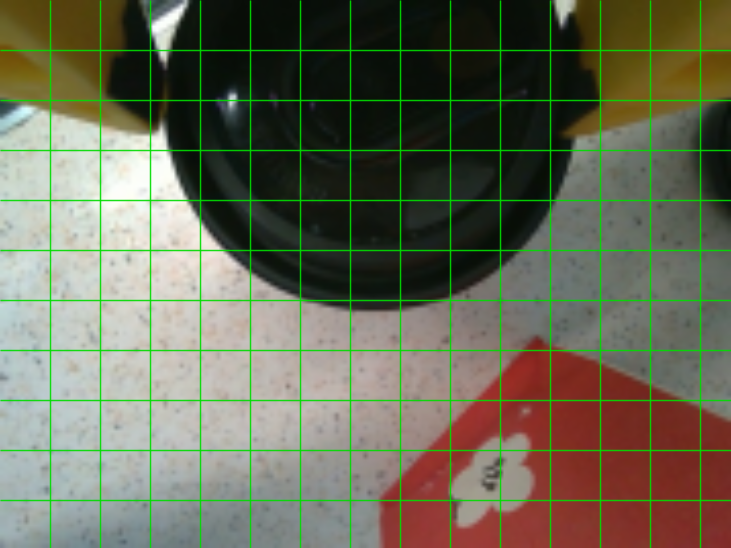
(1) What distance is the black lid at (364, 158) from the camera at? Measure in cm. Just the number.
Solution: 8.9
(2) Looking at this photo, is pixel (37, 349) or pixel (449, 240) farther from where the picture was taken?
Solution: pixel (37, 349)
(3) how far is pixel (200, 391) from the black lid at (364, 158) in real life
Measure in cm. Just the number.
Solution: 16.2
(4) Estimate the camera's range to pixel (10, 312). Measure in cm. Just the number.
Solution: 20.7
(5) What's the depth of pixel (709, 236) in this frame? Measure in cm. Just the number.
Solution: 20.4
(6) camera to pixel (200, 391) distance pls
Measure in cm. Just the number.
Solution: 20.8
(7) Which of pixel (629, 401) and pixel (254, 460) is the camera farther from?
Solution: pixel (254, 460)
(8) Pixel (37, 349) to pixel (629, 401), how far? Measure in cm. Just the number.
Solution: 24.5
